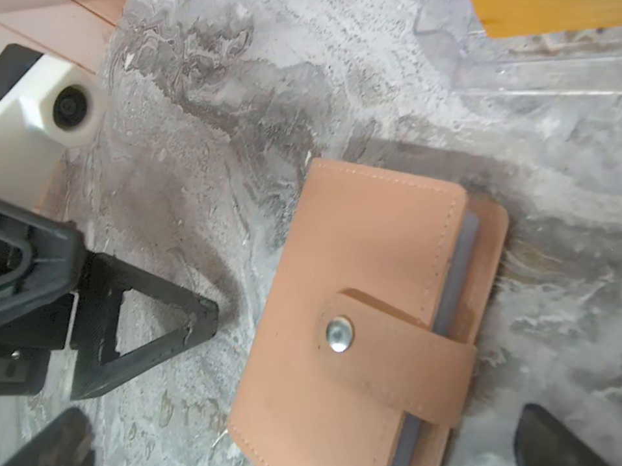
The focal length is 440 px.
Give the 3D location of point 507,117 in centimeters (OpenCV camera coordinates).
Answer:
(6.7, -3.8, 14.8)

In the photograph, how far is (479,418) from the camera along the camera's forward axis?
0.441 feet

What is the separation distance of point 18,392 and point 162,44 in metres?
0.29

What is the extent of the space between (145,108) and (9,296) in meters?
0.29

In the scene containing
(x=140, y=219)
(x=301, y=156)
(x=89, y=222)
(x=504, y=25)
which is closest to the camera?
(x=504, y=25)

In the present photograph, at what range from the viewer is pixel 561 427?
9.0 centimetres

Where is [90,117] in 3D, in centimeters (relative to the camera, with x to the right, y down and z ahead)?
(-11.0, -5.5, 21.1)

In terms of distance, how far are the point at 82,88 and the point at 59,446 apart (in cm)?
17.0

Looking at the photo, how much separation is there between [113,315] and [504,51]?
20.9cm

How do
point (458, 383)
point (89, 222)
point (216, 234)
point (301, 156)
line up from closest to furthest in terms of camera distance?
point (458, 383), point (301, 156), point (216, 234), point (89, 222)

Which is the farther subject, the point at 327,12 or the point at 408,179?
the point at 327,12

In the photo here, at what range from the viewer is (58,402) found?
1.104 feet

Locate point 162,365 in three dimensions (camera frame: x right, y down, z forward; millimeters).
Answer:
(-84, 68, 253)

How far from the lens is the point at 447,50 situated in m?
0.17

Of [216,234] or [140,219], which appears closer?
[216,234]

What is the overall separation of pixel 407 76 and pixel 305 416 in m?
0.13

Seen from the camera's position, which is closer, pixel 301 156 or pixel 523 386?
pixel 523 386

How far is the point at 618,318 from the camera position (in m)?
0.12

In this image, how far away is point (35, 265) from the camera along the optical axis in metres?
0.12

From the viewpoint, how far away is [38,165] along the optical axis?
0.651 feet

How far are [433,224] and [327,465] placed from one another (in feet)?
0.25

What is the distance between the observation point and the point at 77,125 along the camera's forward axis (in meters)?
0.21

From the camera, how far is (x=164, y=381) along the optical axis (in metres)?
0.25
